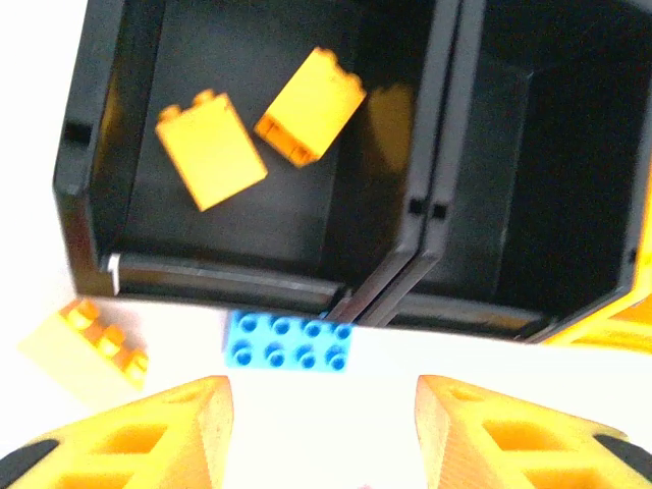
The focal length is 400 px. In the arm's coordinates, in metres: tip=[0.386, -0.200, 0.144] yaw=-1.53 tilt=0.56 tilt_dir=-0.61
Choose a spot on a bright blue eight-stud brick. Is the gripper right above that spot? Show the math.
Bright blue eight-stud brick: pixel (288, 341)
Where the gripper would land: (245, 318)
Error right in the image ≈ 0.021 m
Error up in the image ≈ -0.014 m
Image right, in the arm's axes = (cos(yaw), sin(yaw)) = (cos(-1.53), sin(-1.53)) = (0.041, -0.999)
Image up, in the arm's axes = (-sin(yaw), cos(yaw)) = (0.999, 0.041)
Move = error right × image right + error up × image up = 0.021 × (0.041, -0.999) + (-0.014) × (0.999, 0.041) = (-0.013, -0.022) m
Goal = tip + move = (0.386, -0.200) + (-0.013, -0.022) = (0.373, -0.222) m
Distance to move = √((-0.013)² + (-0.022)²) = 0.026 m
Lined up (within 0.02 m)? 0.026 ≥ 0.02, so no
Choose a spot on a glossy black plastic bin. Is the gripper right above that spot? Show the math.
Glossy black plastic bin: pixel (86, 122)
Where the gripper would land: (245, 318)
Error right in the image ≈ -0.055 m
Error up in the image ≈ 0.071 m
Image right, in the arm's axes = (cos(yaw), sin(yaw)) = (cos(-1.53), sin(-1.53)) = (0.041, -0.999)
Image up, in the arm's axes = (-sin(yaw), cos(yaw)) = (0.999, 0.041)
Move = error right × image right + error up × image up = -0.055 × (0.041, -0.999) + 0.071 × (0.999, 0.041) = (0.069, 0.058) m
Goal = tip + move = (0.386, -0.200) + (0.069, 0.058) = (0.455, -0.142) m
Distance to move = √(0.069² + 0.058²) = 0.090 m
Lined up (within 0.02 m)? 0.090 ≥ 0.02, so no
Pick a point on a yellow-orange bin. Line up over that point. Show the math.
Yellow-orange bin: pixel (610, 325)
Where the gripper would land: (245, 318)
Error right in the image ≈ 0.207 m
Error up in the image ≈ -0.015 m
Image right, in the arm's axes = (cos(yaw), sin(yaw)) = (cos(-1.53), sin(-1.53)) = (0.041, -0.999)
Image up, in the arm's axes = (-sin(yaw), cos(yaw)) = (0.999, 0.041)
Move = error right × image right + error up × image up = 0.207 × (0.041, -0.999) + (-0.015) × (0.999, 0.041) = (-0.006, -0.207) m
Goal = tip + move = (0.386, -0.200) + (-0.006, -0.207) = (0.380, -0.407) m
Distance to move = √((-0.006)² + (-0.207)²) = 0.207 m
Lined up to begin with (within 0.02 m)? 0.207 ≥ 0.02, so no
